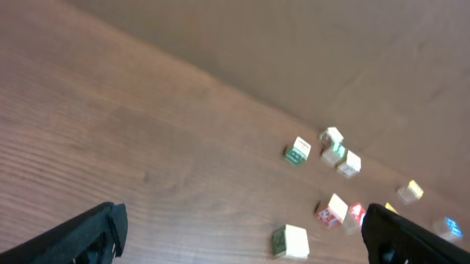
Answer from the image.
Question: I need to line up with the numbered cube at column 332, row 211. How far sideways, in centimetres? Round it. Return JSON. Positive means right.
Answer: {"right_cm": 14}

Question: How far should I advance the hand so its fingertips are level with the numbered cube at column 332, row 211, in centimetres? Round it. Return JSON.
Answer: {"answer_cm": 19}

